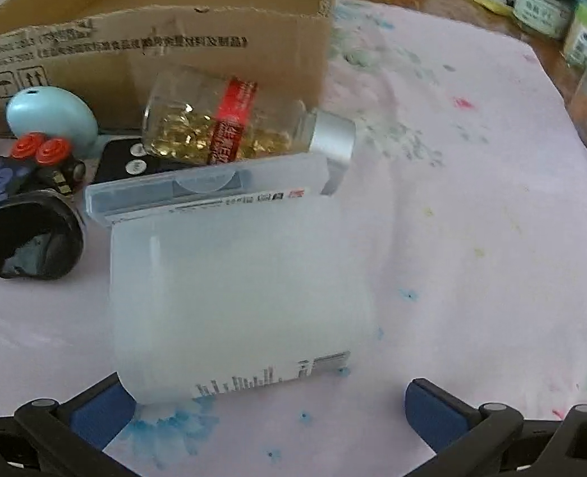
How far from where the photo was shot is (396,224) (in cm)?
19.9

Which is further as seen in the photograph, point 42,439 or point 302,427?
point 302,427

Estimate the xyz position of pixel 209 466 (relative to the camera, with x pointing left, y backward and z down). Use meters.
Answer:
(0.029, -0.127, 0.078)

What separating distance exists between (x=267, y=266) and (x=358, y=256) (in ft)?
0.214

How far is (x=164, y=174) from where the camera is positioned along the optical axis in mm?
143

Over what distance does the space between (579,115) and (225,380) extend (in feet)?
1.108

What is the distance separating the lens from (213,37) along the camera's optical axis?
0.589ft

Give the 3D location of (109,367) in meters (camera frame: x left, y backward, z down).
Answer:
(0.072, -0.146, 0.049)

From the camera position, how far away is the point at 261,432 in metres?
0.136

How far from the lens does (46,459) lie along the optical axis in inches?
2.43

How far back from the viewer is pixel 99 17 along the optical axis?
169 millimetres

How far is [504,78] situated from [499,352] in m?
0.268

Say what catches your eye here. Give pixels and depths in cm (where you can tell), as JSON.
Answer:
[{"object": "frosted tub", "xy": [241, 297], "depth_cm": 12.3}, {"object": "blue egg", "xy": [53, 114], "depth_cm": 18.4}, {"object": "capsule bottle", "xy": [241, 123], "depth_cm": 17.0}, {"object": "flat clear case", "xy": [207, 190]}, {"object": "cardboard box", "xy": [151, 39], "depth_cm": 18.0}, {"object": "black mouse", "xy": [17, 241], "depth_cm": 15.5}]

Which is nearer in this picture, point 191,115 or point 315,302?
point 315,302

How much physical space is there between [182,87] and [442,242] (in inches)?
5.49

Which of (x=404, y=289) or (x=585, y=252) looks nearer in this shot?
(x=404, y=289)

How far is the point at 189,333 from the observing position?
4.59 inches

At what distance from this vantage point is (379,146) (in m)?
0.235
